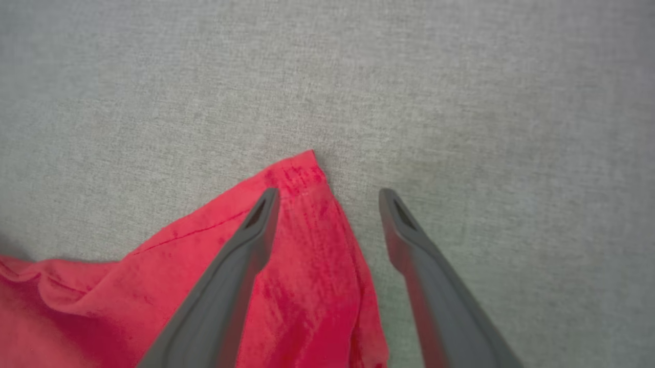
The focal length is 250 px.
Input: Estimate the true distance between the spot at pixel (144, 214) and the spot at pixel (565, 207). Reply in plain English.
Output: About 22.3 centimetres.
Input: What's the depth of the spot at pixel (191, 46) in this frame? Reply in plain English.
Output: I'd estimate 15.8 centimetres.
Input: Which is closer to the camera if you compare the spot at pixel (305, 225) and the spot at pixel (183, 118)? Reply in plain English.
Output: It's the spot at pixel (305, 225).
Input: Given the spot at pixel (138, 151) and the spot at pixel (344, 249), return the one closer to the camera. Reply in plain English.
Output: That's the spot at pixel (344, 249).
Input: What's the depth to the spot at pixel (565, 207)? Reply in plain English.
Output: Somewhere near 11.3 centimetres.
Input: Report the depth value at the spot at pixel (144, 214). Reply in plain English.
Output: Depth: 14.5 centimetres.
